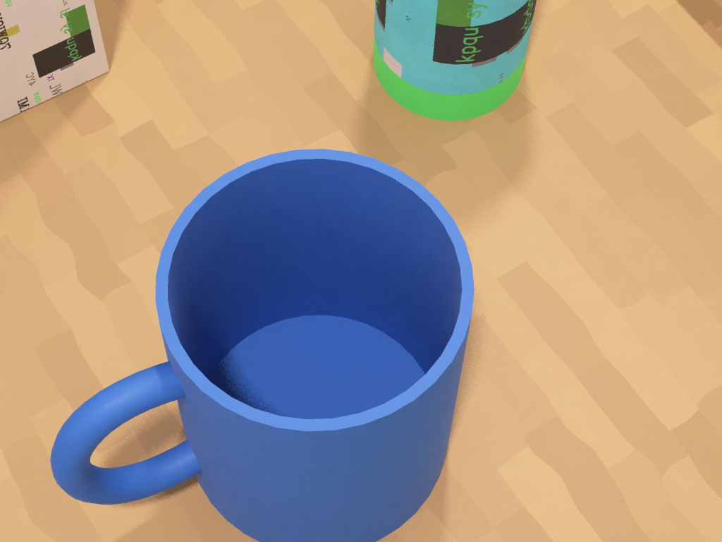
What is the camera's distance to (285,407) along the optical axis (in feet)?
1.452

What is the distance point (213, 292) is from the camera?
0.412 m

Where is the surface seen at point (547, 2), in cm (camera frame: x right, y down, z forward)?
(6.6, -9.4, 52.2)

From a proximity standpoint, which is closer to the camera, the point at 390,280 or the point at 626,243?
the point at 390,280

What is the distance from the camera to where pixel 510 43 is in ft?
1.541

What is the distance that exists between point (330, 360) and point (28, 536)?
0.334ft

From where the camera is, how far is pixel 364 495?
0.389m

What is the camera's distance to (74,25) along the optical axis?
0.475 m

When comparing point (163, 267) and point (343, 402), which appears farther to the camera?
point (343, 402)

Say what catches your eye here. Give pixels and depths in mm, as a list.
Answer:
- mug (298,336): 454 mm

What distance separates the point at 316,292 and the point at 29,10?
12.5 centimetres

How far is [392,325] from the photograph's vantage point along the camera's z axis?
0.447m

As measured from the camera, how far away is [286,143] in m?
0.492

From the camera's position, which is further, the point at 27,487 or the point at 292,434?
the point at 27,487

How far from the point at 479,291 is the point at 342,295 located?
0.158ft

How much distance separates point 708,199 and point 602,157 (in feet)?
0.121

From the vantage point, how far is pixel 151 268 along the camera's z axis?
18.45 inches

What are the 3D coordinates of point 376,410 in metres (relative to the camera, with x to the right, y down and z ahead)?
(0.004, 0.032, 0.347)
